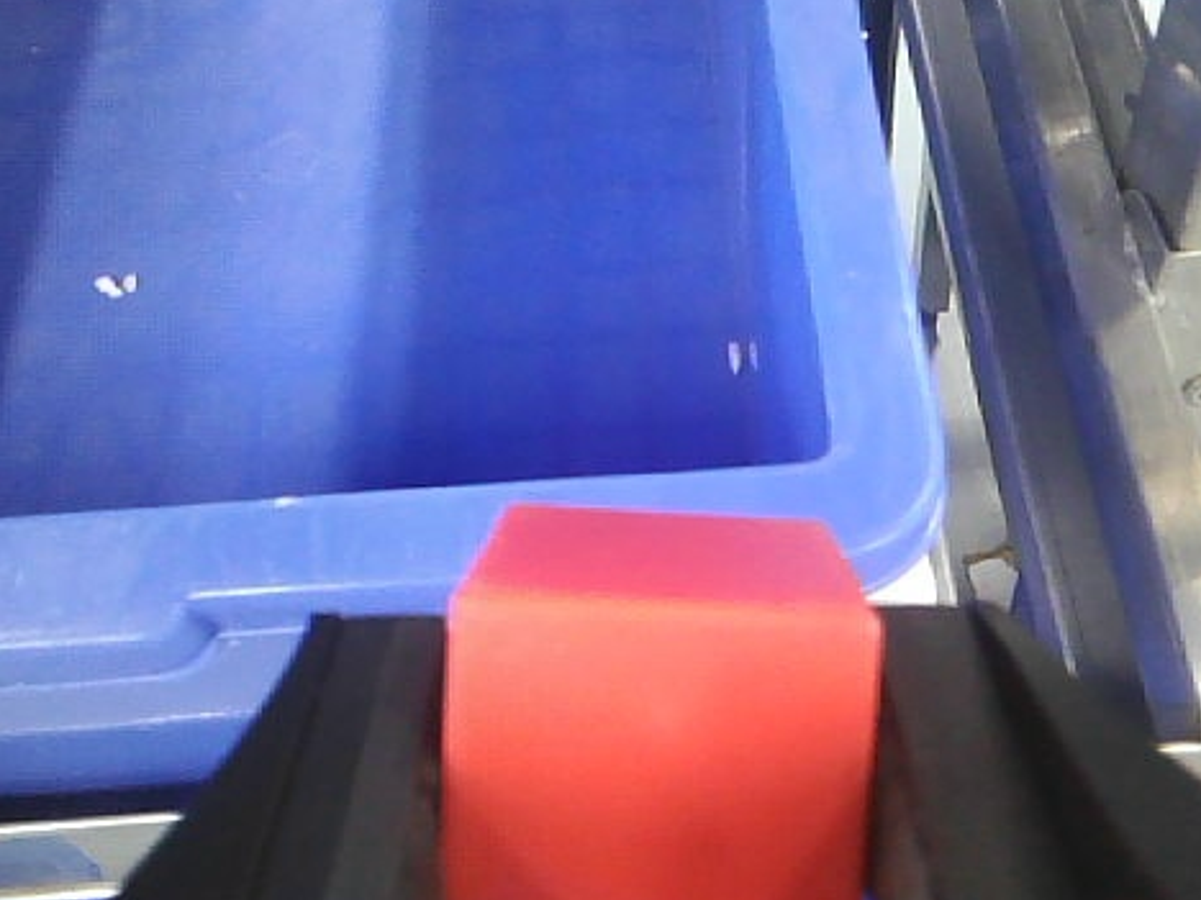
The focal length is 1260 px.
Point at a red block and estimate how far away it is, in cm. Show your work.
Location: (660, 752)
Endpoints: (443, 755), (871, 770)
Apparent span = sqrt((871 - 443)^2 + (770 - 755)^2) = 428 px
Actual span: about 3.2 cm
Depth = focal length * actual span / apparent span = 1260 * 3.2 / 428 = 9.4 cm
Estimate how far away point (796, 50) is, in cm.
24.2
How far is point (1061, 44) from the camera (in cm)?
44.4
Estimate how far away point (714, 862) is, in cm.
9.6
